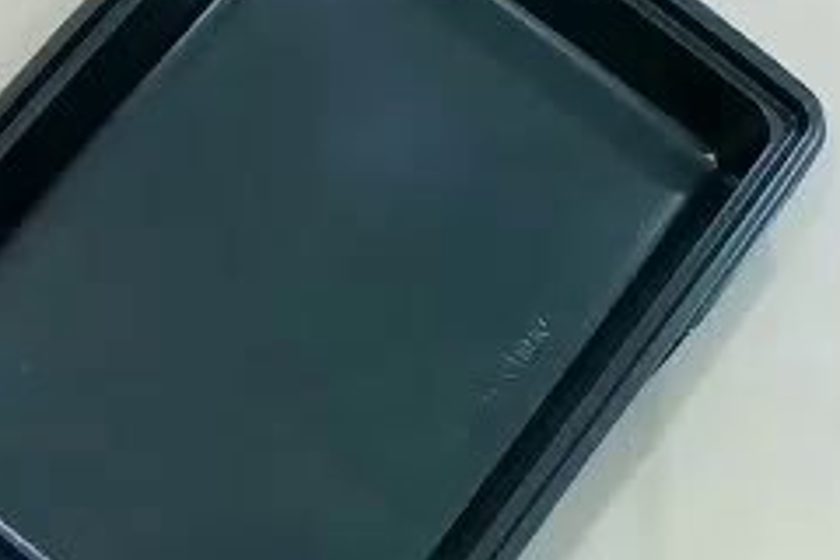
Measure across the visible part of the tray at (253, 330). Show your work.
Real size ~ 13.4 cm
Opposite edges: (17, 83), (561, 485)
Size in pixels = sqrt((561 - 17)**2 + (485 - 83)**2) = 676 px
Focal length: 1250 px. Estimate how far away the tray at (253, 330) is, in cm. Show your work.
Distance from the camera = focal length * real size / size in pixels = 1250 * 13.4 / 676 = 24.8 cm
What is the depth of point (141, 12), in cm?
24.6
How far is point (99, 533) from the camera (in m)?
0.25
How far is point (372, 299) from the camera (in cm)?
26.6
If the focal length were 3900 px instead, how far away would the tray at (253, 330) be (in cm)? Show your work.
Distance from the camera = focal length * real size / size in pixels = 3900 * 13.4 / 676 = 77.3 cm
